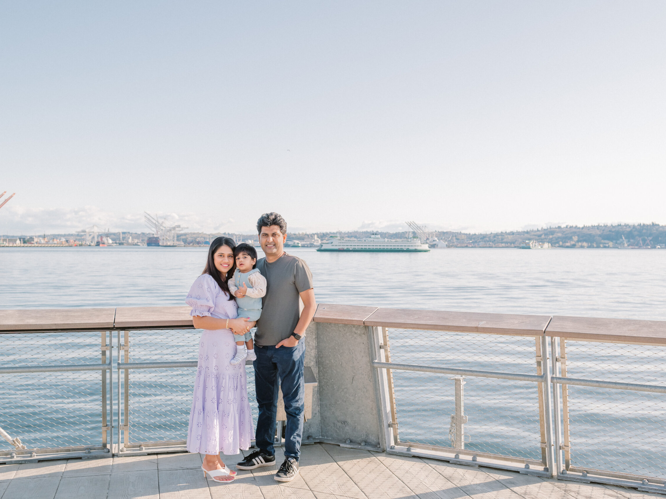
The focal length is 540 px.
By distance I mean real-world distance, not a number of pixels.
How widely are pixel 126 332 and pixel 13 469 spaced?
1088mm

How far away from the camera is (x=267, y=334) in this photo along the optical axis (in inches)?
136

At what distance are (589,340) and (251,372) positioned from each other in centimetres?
802

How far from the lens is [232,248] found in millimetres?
3375

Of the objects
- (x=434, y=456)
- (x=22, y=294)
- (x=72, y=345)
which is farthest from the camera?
(x=22, y=294)

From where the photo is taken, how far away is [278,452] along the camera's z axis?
12.9 ft

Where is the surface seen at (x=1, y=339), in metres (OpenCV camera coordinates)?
(-9.99, 2.72, 16.24)

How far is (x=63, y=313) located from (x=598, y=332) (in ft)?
11.4

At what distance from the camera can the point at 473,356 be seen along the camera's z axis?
46.2ft

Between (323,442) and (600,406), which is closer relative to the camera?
(323,442)

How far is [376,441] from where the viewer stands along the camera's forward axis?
155 inches

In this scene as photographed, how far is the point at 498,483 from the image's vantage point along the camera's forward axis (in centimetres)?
333

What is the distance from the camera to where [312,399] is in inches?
160

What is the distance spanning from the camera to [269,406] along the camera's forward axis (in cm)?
362

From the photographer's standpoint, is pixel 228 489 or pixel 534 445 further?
pixel 534 445

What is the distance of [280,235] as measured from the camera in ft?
11.4

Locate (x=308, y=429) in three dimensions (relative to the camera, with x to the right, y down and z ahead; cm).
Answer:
(-19, 137, 407)

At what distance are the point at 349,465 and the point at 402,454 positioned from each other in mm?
424

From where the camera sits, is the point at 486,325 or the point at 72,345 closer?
the point at 486,325

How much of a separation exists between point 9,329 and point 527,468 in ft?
11.4

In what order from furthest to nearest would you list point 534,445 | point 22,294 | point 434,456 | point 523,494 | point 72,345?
1. point 22,294
2. point 72,345
3. point 534,445
4. point 434,456
5. point 523,494

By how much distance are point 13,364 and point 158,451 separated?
1085cm

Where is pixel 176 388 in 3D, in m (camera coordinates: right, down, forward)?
(-3.19, 2.84, 10.93)
